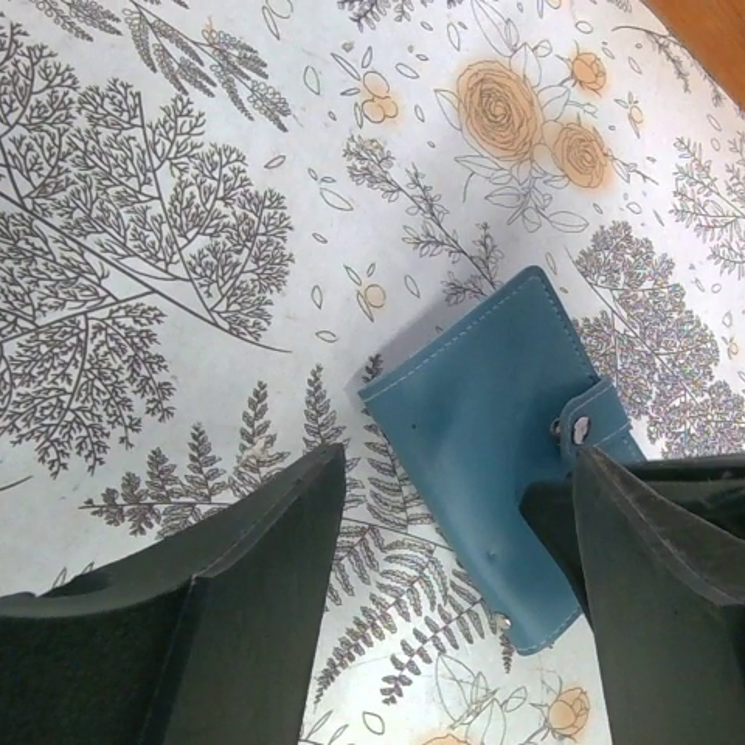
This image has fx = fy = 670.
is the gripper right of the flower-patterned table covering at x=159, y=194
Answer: yes
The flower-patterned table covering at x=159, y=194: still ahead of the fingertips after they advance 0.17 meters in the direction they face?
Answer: no
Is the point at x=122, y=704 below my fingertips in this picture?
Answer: yes
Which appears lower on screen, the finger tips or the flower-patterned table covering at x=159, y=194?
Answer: the finger tips
